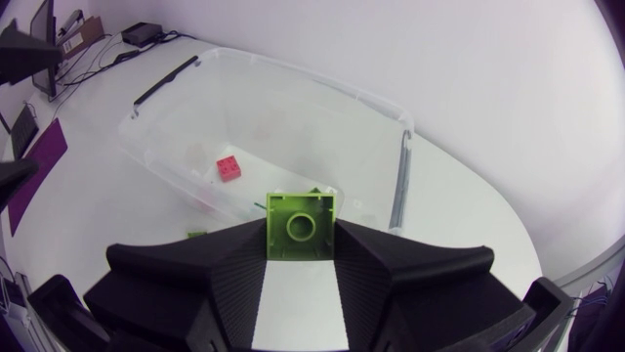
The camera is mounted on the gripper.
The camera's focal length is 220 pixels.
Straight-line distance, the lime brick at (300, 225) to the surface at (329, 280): 0.228 metres.
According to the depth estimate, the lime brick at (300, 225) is 0.097 metres from the camera.
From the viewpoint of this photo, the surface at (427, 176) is 0.414 metres away.
